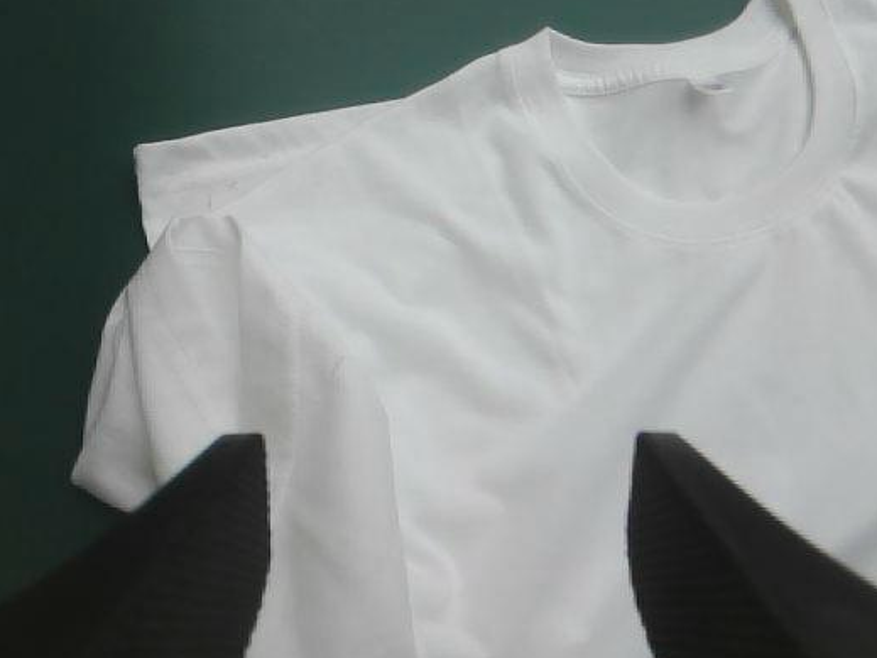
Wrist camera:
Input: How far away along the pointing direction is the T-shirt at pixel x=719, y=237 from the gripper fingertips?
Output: About 265 millimeters, forward only.
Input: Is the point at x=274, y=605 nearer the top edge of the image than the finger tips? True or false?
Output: False.
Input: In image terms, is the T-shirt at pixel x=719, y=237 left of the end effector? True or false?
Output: false
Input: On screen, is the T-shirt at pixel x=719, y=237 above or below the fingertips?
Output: In the 2D image, the T-shirt at pixel x=719, y=237 is above the fingertips.
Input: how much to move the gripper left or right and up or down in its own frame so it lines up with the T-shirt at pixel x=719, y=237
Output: It's 126 millimeters to the right and 51 millimeters down in the gripper's frame.
